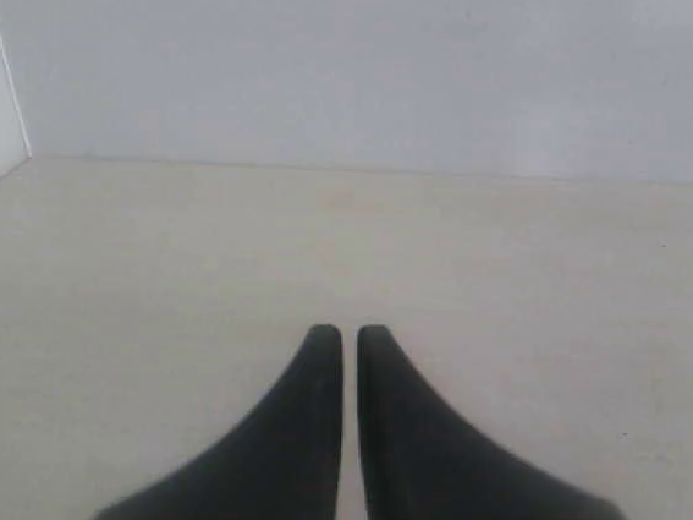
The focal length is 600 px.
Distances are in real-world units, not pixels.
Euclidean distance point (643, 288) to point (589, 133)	20.2cm
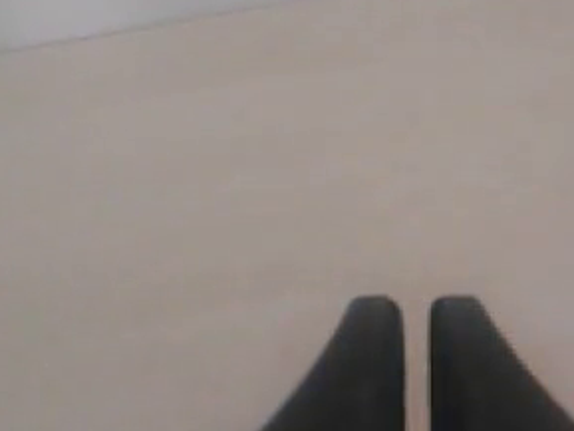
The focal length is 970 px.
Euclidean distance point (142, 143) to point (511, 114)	20.9cm
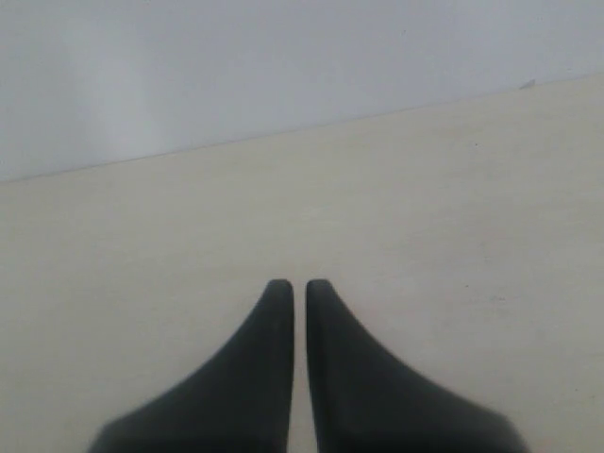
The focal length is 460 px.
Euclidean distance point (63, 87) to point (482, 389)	57.9cm
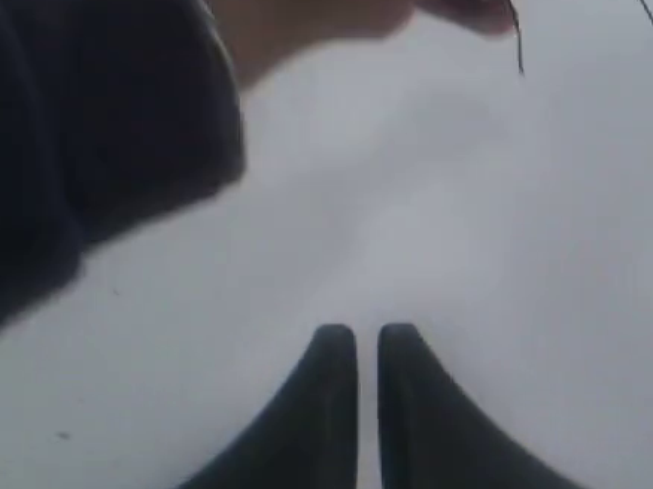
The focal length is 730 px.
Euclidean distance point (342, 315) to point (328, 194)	9.0cm
